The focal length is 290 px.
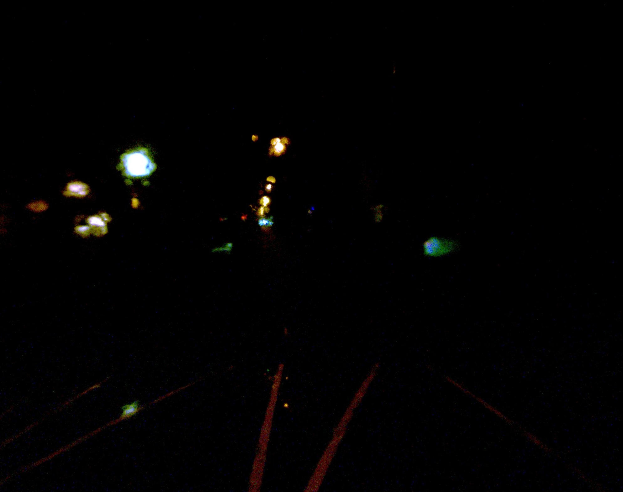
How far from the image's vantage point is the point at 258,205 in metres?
56.2

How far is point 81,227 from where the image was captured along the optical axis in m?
6.85

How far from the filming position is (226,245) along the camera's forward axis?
1280 centimetres

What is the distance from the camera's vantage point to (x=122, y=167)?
9220 millimetres

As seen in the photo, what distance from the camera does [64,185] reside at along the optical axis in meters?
7.77

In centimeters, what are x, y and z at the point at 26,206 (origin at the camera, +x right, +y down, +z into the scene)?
(-885, -117, 742)

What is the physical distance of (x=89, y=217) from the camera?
8371 mm

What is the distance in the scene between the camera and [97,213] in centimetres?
854

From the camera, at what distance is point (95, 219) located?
850 cm

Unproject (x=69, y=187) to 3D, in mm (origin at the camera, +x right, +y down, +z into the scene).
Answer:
(-7774, -1801, 7749)

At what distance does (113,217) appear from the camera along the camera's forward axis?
359 inches

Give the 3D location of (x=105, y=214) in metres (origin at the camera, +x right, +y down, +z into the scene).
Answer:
(-7.28, -1.04, 8.73)
